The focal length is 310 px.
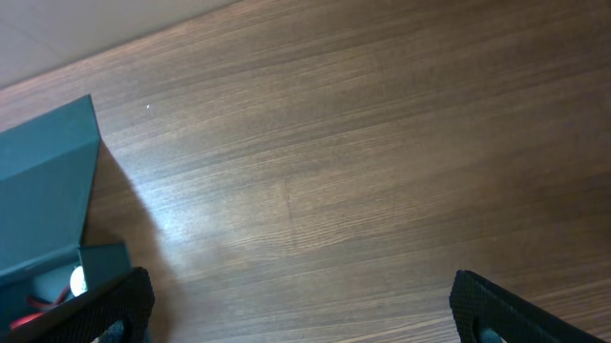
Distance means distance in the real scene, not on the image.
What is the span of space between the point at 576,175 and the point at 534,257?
11.4cm

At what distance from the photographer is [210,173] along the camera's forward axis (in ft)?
1.453

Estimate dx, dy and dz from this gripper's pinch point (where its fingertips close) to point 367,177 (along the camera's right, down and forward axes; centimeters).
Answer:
(8.6, -2.5, 31.7)

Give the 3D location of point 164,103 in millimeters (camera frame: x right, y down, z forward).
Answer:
(-209, -102, 468)

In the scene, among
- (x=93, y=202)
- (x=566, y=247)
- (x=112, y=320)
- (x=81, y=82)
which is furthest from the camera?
(x=81, y=82)

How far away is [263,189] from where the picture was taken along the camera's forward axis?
0.429m

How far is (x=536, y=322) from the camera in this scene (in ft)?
0.207

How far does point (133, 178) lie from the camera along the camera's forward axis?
45.8 cm

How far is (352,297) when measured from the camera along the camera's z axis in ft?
1.295

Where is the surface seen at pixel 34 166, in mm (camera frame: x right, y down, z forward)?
(-420, -7, 480)

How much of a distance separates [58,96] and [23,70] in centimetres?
6.7

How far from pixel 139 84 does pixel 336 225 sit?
0.369 meters

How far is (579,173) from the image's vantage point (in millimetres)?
377

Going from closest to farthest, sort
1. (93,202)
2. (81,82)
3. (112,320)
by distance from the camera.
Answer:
(112,320) → (93,202) → (81,82)

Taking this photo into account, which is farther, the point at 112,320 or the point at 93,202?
the point at 93,202

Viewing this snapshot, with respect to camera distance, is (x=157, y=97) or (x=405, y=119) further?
(x=157, y=97)

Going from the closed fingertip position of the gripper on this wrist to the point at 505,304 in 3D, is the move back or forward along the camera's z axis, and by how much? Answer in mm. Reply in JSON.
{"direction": "back", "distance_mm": 24}

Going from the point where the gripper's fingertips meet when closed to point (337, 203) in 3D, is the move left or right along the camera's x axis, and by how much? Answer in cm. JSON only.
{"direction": "right", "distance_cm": 4.7}

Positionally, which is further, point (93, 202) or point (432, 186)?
point (93, 202)

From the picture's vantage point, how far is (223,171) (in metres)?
0.441

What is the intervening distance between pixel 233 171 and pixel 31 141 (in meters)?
0.341

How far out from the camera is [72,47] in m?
0.473

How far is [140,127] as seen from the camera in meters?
0.468

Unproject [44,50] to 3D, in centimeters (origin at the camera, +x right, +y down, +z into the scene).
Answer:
(-39.0, -18.3, 46.4)

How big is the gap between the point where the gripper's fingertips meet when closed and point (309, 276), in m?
0.328

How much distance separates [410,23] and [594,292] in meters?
0.404

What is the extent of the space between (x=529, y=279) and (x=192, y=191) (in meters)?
0.450
